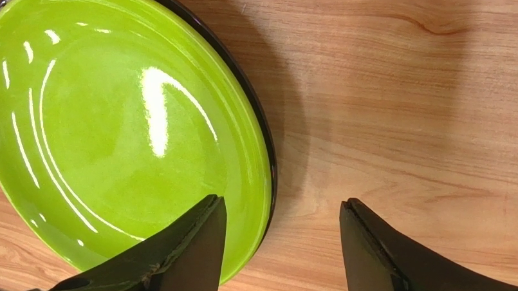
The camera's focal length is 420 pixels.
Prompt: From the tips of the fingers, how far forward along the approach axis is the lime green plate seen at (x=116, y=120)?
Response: About 5.7 centimeters, forward only.

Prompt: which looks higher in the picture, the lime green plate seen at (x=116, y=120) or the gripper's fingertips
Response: In the picture, the lime green plate seen at (x=116, y=120) appears higher than the gripper's fingertips.

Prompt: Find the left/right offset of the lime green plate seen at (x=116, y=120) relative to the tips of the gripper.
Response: Just about 7.8 centimeters left.

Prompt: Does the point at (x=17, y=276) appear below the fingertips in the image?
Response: Yes.

